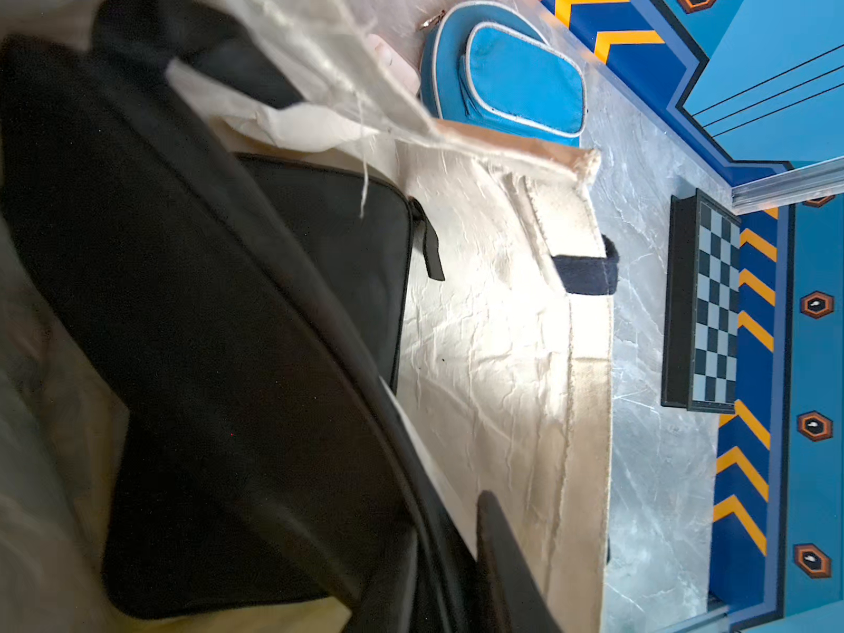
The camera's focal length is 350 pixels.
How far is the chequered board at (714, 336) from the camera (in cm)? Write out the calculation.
True size ≈ 31.1 cm
Edges: (711, 410), (721, 209)
Size in the image = sqrt((721 - 711)^2 + (410 - 209)^2) = 201 px
Distance from the camera = focal length * true size / size in the image = 350 * 31.1 / 201 = 54.2 cm
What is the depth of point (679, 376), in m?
0.534
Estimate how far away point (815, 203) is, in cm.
66.6
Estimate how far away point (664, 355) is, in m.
0.553
